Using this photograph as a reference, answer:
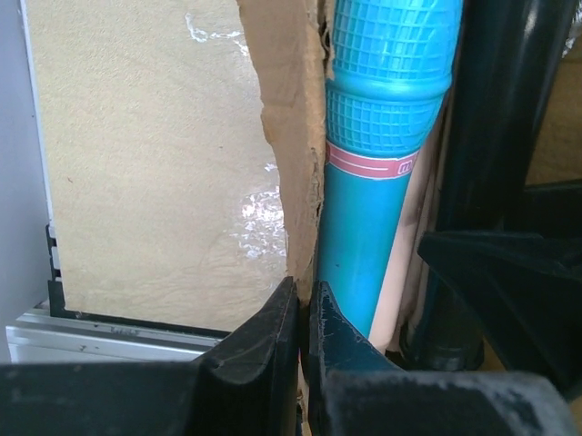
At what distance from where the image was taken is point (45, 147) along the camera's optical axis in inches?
11.76

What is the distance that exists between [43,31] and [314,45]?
0.784 feet

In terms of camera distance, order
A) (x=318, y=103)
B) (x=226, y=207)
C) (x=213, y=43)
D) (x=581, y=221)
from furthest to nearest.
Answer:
1. (x=226, y=207)
2. (x=213, y=43)
3. (x=581, y=221)
4. (x=318, y=103)

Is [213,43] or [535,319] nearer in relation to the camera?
[535,319]

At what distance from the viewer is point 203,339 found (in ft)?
1.13

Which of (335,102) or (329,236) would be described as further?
(329,236)

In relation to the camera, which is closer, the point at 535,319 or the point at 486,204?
the point at 535,319

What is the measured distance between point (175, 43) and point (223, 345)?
23.3 centimetres

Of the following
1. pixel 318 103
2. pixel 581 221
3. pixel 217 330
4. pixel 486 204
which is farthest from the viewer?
pixel 217 330

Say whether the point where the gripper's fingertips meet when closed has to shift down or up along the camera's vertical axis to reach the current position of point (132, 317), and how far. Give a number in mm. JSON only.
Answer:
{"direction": "down", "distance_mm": 60}

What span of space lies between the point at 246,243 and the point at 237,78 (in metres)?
0.12

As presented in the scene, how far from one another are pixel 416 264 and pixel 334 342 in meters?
0.13

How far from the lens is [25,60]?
0.28m

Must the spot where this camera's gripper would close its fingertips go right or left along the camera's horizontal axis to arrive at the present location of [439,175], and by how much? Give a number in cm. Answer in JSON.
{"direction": "right", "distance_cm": 5.8}

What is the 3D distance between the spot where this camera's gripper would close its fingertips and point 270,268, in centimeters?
16.8

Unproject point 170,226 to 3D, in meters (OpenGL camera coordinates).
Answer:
(-0.091, -0.007, -0.310)

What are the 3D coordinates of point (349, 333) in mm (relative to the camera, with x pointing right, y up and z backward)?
(13, -26, -88)

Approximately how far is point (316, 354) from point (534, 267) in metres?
0.09

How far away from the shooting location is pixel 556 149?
0.18 m

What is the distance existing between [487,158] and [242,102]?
0.17m

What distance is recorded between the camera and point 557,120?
181 mm

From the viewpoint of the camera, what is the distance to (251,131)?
27.6cm

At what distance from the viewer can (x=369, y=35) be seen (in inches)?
4.39

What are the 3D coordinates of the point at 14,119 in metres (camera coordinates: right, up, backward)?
(-0.195, 0.070, -0.295)

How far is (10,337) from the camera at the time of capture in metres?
0.35

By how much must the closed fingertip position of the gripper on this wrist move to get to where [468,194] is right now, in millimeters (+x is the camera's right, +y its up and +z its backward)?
(71, 35, -17)

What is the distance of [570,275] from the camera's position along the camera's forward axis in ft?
0.35
